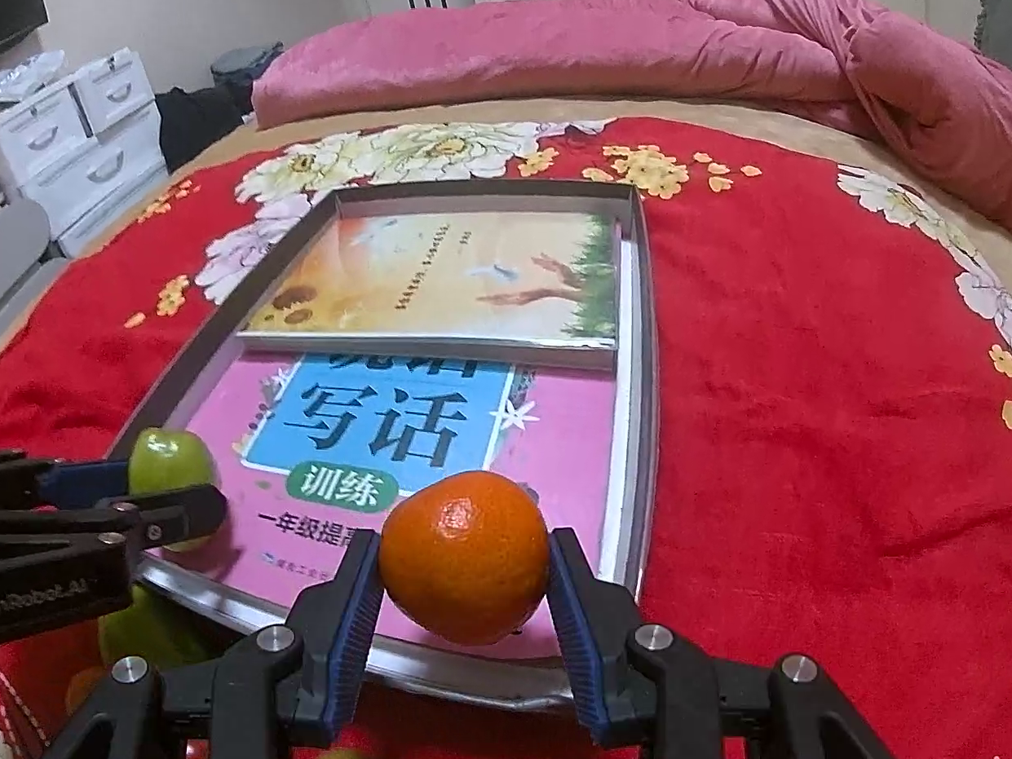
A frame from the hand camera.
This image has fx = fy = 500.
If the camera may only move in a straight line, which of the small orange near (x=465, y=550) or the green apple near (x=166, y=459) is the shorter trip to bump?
the small orange
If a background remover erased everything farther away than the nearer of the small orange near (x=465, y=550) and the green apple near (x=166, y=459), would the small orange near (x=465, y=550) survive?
yes
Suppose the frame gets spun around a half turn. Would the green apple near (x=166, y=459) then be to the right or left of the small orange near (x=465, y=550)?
right
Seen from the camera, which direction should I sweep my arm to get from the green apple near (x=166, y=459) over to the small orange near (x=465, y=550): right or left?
right
